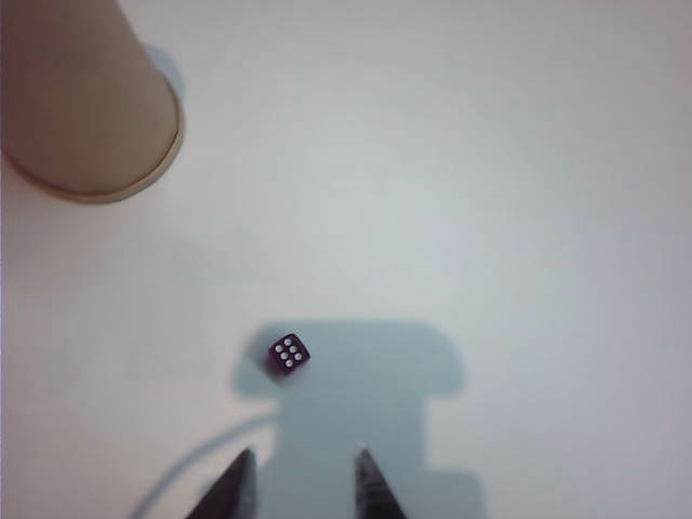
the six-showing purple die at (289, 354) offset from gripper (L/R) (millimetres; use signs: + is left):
+16
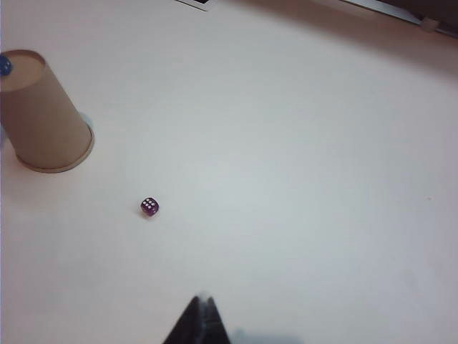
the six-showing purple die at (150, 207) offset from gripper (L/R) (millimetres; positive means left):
+69
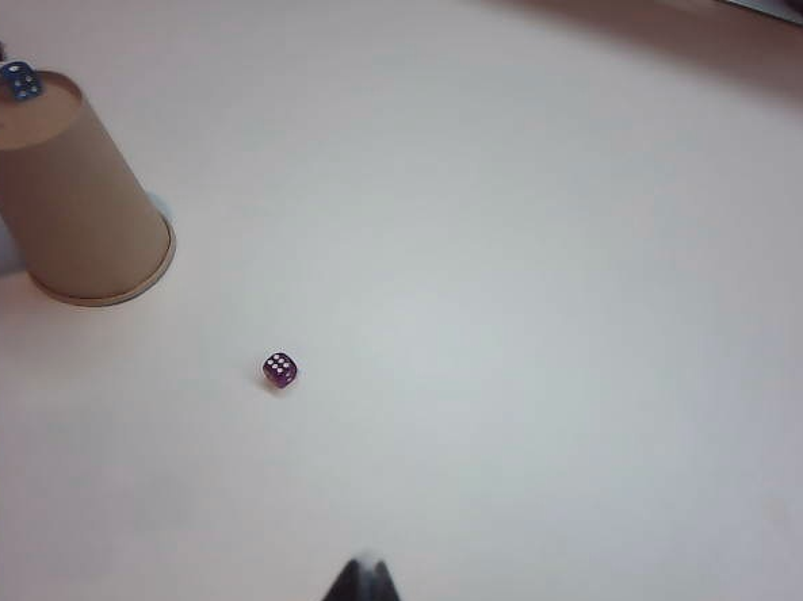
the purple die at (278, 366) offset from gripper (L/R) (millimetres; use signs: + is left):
+64
